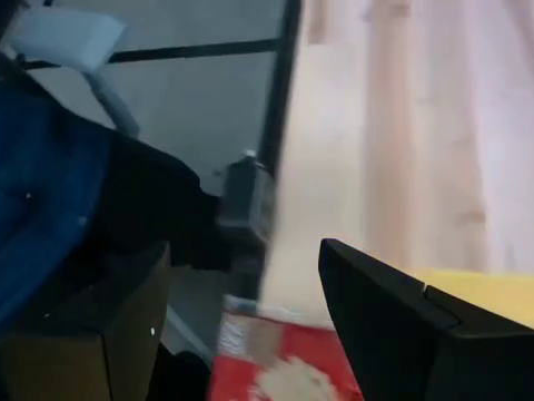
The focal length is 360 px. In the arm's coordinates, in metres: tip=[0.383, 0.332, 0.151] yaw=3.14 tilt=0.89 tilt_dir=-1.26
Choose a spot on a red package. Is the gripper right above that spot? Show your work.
Red package: at (287, 362)
Where the gripper would land: (317, 326)
Error right in the picture ≈ -0.022 m
Error up in the picture ≈ -0.021 m
Picture right, in the arm's axes = (cos(yaw), sin(yaw)) = (cos(3.14), sin(3.14)) = (-1.000, 0.002)
Picture up, in the arm's axes = (-sin(yaw), cos(yaw)) = (-0.002, -1.000)
Move = error right * picture right + error up * picture up = -0.022 * (-1.000, 0.002) + (-0.021) * (-0.002, -1.000) = (0.022, 0.021) m
New position = tip + move = (0.383, 0.332) + (0.022, 0.021) = (0.405, 0.353) m
Length of the move = sqrt(0.022^2 + 0.021^2) = 0.030 m
Lined up (within 0.02 m)? 0.030 >= 0.02, so no
